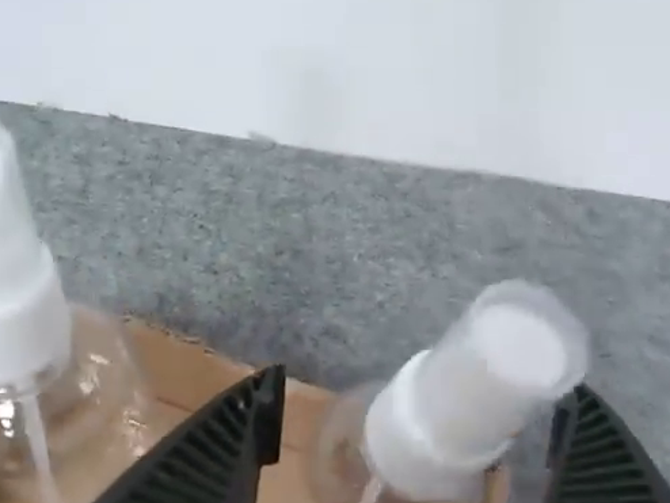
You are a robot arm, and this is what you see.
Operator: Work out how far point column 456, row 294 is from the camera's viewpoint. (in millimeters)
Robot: 338 mm
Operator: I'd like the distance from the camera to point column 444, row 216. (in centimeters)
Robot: 37.6 cm
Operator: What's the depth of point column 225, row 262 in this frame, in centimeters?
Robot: 34.2 cm
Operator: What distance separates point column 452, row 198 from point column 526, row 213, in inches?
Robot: 1.8 in
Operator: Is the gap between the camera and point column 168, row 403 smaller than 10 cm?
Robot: no
